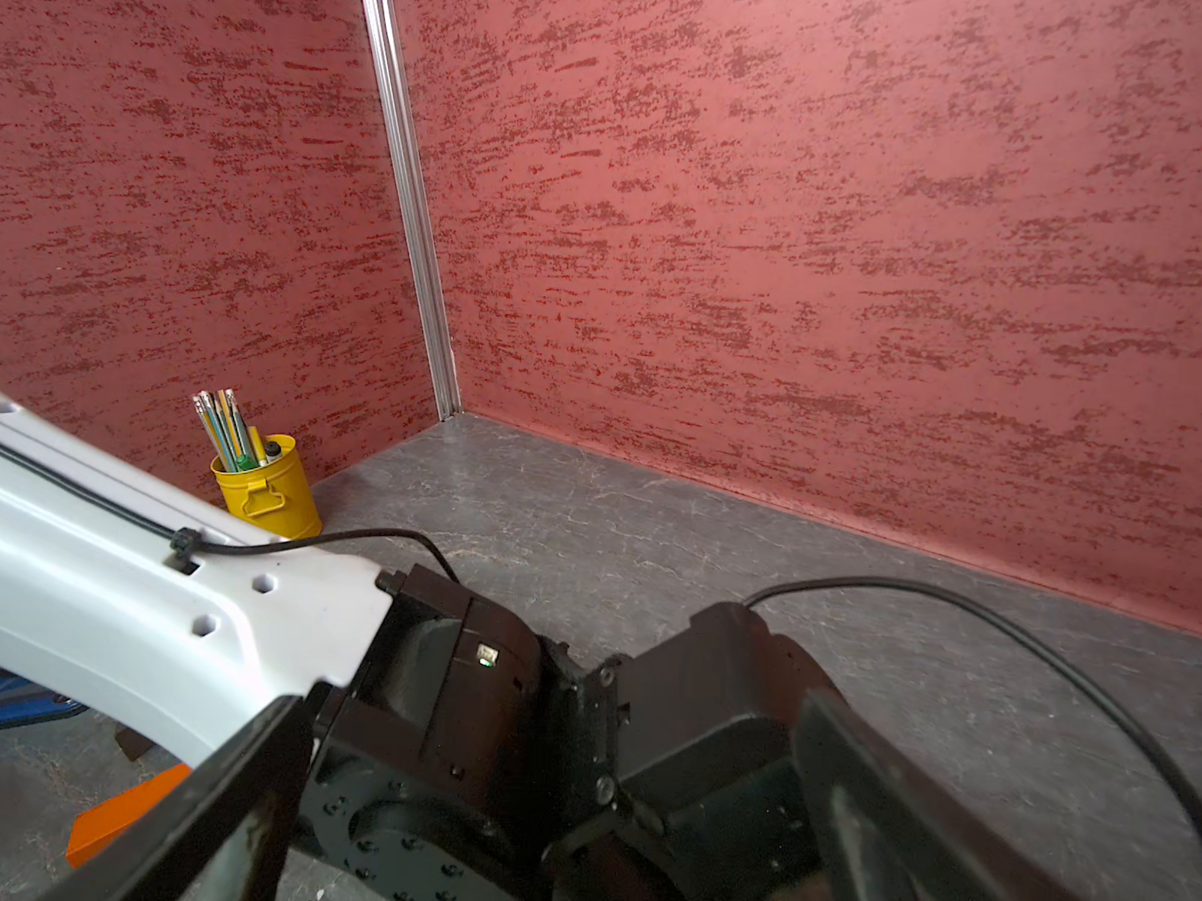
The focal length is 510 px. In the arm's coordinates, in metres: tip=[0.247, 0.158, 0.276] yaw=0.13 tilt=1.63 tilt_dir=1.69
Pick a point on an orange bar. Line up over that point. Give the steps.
Orange bar: at (95, 821)
Where the gripper would land: below the image
Offset right in the image ≈ -0.334 m
Offset up in the image ≈ 0.154 m
Image right, in the arm's axes = (cos(yaw), sin(yaw)) = (cos(0.13), sin(0.13)) = (0.992, 0.130)
Image up, in the arm's axes = (-sin(yaw), cos(yaw)) = (-0.130, 0.992)
Move = offset right * image right + offset up * image up = -0.334 * (0.992, 0.130) + 0.154 * (-0.130, 0.992) = (-0.351, 0.109) m
New position = tip + move = (0.247, 0.158) + (-0.351, 0.109) = (-0.104, 0.267) m
Length of the move = sqrt((-0.351)^2 + 0.109^2) = 0.368 m
Already lined up (within 0.02 m)? 0.368 >= 0.02, so no
